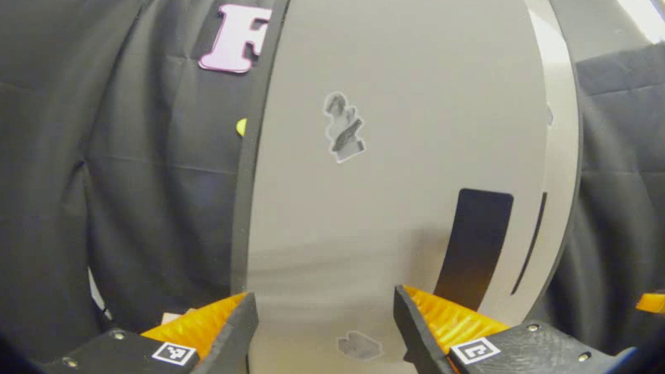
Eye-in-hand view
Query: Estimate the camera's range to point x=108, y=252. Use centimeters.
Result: 62.0 cm
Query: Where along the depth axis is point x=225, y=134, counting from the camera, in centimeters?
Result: 72.7 cm
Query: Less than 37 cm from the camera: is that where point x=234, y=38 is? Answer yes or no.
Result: no
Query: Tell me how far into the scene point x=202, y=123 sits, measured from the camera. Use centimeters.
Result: 70.5 cm
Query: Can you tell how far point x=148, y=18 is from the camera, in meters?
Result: 0.604 m
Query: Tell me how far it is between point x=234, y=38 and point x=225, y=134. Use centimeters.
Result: 38.0 cm
